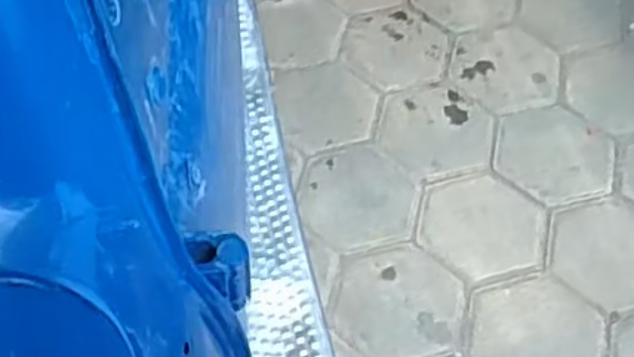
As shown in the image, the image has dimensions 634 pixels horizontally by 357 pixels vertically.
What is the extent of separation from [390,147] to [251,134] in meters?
0.340

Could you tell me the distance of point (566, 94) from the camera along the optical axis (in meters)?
1.549

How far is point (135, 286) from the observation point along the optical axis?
414mm

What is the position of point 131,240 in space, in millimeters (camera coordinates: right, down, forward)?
(-90, 30, 412)

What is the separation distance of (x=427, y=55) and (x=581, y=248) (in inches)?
17.57

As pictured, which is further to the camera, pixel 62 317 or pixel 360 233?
pixel 360 233

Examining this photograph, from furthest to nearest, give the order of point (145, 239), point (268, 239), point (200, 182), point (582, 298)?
point (582, 298)
point (268, 239)
point (200, 182)
point (145, 239)

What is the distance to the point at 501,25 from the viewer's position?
5.324 feet

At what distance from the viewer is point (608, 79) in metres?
1.559

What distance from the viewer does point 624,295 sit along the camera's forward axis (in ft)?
4.431

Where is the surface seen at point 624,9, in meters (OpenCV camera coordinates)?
(0.576, -0.318, 1.661)

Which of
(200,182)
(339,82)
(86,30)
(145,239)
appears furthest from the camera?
(339,82)

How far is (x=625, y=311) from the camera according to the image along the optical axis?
1338 mm

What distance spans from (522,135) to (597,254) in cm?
24.1

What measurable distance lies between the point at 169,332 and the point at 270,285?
2.223 ft

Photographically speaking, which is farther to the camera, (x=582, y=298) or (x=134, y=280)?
(x=582, y=298)

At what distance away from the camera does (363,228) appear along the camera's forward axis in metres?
1.403

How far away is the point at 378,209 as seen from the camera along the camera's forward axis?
1.423 m

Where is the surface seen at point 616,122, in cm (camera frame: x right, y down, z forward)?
(51.7, -9.8, 153.3)

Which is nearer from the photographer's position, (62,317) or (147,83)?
(62,317)

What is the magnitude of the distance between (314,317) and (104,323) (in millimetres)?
709

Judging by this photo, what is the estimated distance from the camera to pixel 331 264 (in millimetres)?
1364

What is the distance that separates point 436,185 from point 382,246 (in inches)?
5.78
